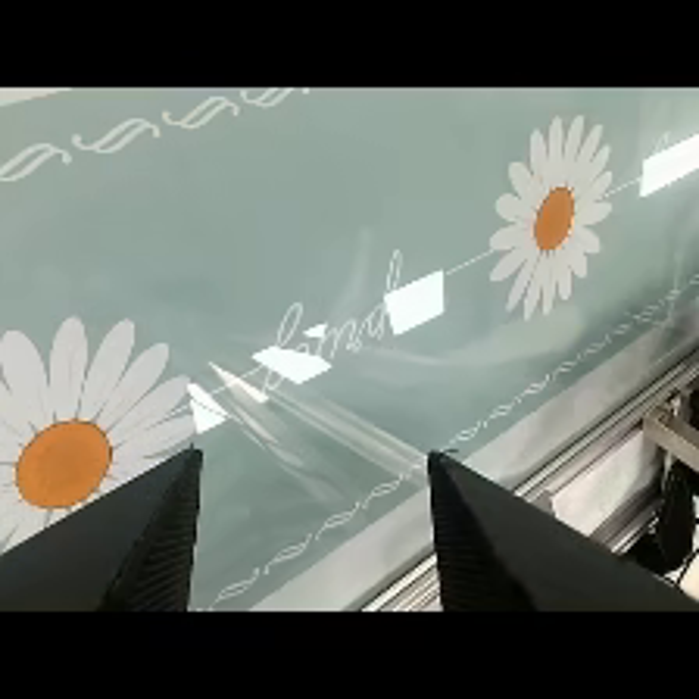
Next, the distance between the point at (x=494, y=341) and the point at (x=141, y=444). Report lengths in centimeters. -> 23.2 cm
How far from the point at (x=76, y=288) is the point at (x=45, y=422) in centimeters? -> 5.3 cm
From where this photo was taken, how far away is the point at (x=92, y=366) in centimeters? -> 28.8 cm
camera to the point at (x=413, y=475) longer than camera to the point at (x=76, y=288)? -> Yes
